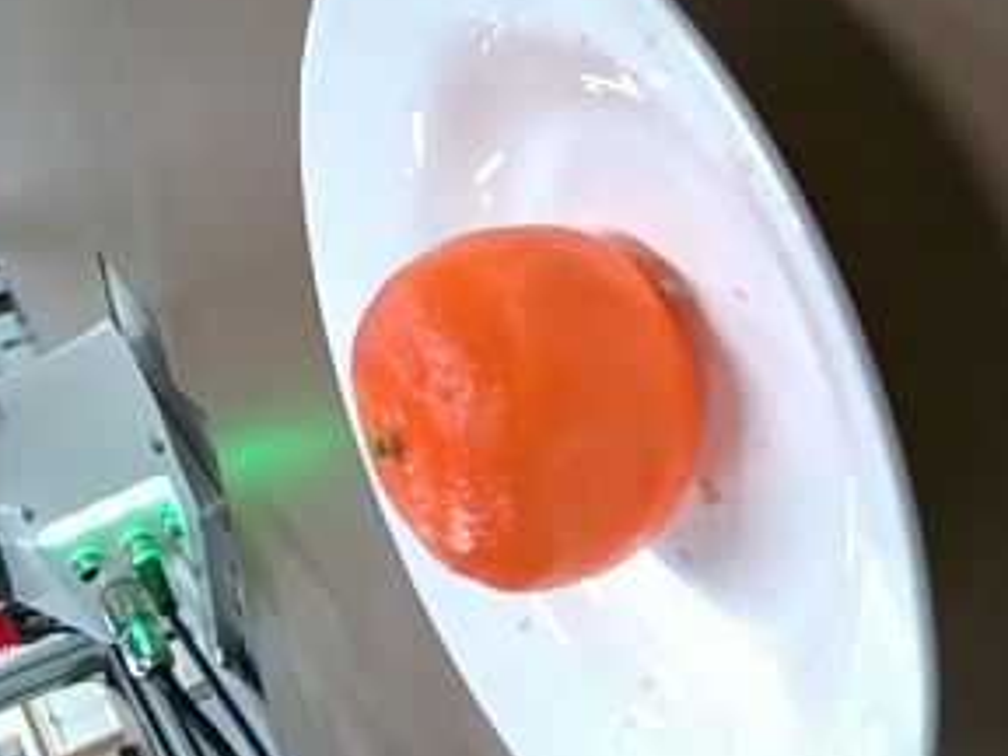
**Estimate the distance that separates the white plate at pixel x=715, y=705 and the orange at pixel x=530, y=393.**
9.1cm

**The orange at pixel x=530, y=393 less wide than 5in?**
Yes

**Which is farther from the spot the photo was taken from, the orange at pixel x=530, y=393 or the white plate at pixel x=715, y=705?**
The white plate

